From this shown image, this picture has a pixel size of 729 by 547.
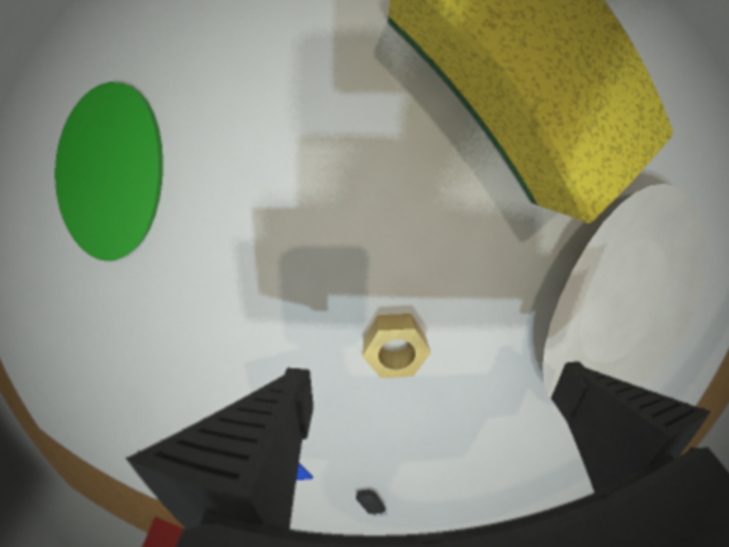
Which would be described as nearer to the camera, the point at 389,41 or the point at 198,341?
the point at 389,41

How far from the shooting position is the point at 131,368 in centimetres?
15.2

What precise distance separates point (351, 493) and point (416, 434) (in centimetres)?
9.2

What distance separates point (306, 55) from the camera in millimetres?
92

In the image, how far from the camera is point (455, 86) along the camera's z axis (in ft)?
0.299

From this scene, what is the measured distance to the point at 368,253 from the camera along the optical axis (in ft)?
0.398

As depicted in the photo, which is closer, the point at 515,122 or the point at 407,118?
the point at 515,122

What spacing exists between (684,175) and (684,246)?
0.044 meters

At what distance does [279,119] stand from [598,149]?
0.371ft

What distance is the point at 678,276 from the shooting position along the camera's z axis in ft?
0.368

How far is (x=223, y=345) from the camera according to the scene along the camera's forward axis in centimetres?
14.0

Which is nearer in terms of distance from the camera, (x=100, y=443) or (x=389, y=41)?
(x=389, y=41)

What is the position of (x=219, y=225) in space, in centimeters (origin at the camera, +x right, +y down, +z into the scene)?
(-6.3, -2.1, 11.8)

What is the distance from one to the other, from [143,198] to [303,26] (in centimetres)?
10.2

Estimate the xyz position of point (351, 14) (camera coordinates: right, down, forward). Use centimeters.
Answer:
(-0.6, -10.2, 8.6)

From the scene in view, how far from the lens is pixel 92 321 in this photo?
0.460ft

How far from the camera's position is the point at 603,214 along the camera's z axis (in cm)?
11.1
